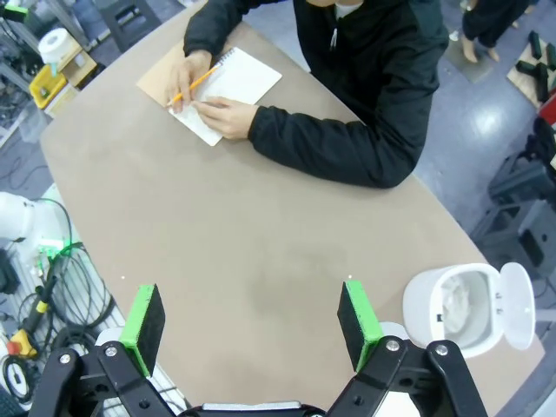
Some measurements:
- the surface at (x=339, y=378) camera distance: 19 inches
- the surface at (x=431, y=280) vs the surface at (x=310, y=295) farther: the surface at (x=310, y=295)
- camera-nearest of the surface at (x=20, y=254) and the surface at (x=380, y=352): the surface at (x=380, y=352)
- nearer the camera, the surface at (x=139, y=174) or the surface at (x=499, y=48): the surface at (x=139, y=174)
